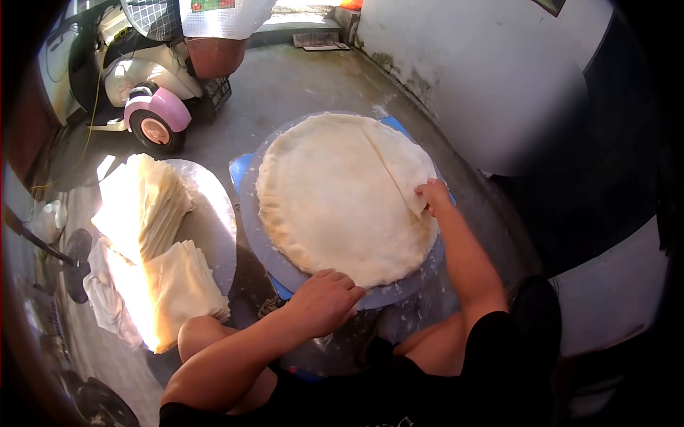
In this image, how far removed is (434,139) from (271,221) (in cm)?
130.2

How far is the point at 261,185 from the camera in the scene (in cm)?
49.7

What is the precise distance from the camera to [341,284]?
317 mm

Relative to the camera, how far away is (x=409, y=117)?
4.656ft

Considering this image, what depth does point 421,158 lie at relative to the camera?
65.1cm

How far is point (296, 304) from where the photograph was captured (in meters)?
0.276

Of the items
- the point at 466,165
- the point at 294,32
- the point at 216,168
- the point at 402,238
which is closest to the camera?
the point at 402,238

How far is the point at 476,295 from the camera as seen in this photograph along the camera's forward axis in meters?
0.294

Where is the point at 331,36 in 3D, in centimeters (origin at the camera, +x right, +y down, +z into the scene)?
(-9.7, -164.3, 172.1)

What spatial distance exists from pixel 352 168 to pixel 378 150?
0.361 feet

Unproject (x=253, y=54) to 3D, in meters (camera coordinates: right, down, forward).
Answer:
(-0.690, -1.171, 1.355)

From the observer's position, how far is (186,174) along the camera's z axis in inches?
22.46

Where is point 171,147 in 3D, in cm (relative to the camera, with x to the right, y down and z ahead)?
(-83.7, -27.0, 82.3)

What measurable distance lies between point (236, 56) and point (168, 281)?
84.6 cm

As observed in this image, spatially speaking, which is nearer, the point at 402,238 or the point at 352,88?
the point at 402,238

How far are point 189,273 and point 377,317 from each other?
653mm

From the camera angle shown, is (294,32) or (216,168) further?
(294,32)

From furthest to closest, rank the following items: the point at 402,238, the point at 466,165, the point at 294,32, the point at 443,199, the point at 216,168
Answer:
the point at 294,32, the point at 466,165, the point at 216,168, the point at 402,238, the point at 443,199

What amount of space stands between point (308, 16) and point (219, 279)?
8.030ft

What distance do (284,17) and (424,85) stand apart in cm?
151.6

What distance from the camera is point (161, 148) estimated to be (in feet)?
2.685

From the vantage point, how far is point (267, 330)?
0.778 ft
